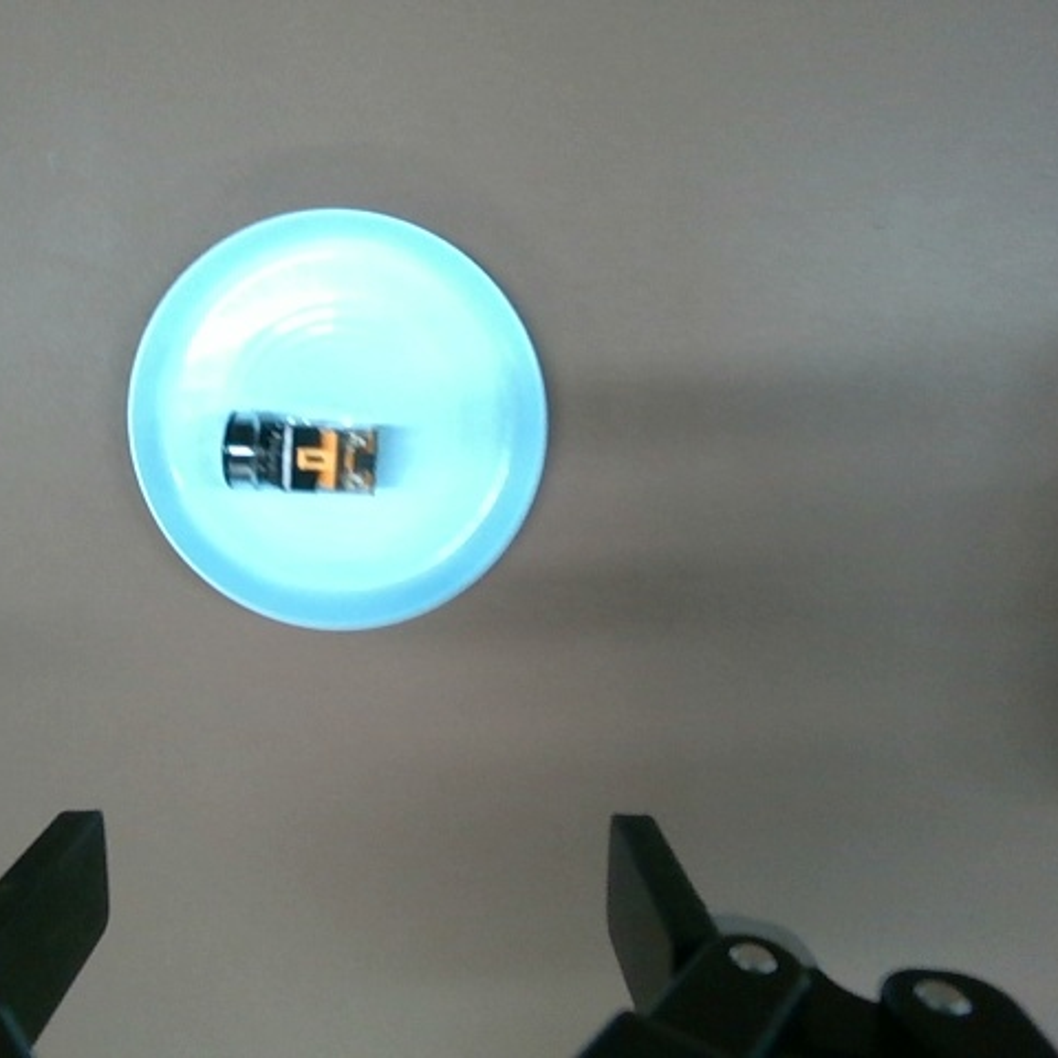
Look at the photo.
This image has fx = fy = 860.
> How broad is the plate? I need it in cm. Round it. Just the number.
19
> So how far away from us is the switch in this picture? I need it in cm. Round it. Just the number.
36
> What is the distance between the camera and the plate? I need it in cm. Round it. Just the number.
38
> I'd like to know the distance between the plate at (340, 289) and the switch at (309, 457). I need it in cm. Round it. Just the number.
8
